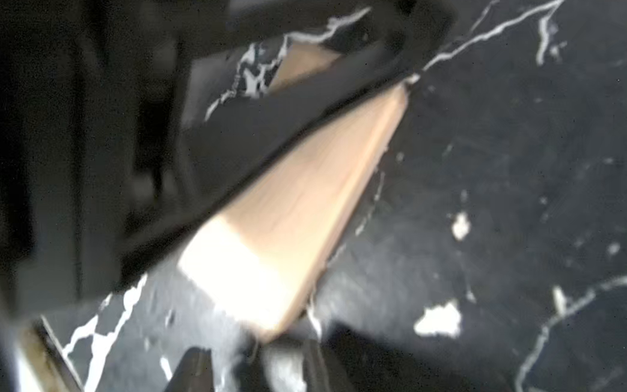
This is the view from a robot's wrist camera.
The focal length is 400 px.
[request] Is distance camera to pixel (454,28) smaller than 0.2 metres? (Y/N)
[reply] Y
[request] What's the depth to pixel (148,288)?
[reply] 11.9 centimetres
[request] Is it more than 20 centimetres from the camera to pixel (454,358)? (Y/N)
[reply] N
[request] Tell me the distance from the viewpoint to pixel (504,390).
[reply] 9.4 centimetres
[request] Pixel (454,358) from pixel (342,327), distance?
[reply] 2.4 centimetres
